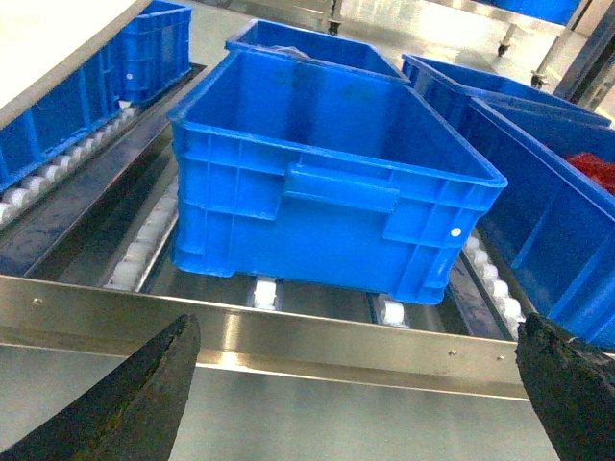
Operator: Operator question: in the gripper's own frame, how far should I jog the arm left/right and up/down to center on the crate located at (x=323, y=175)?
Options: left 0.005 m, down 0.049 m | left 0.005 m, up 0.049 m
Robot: left 0.005 m, down 0.049 m
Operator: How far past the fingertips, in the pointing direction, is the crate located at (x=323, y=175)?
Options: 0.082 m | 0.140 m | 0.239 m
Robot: 0.239 m
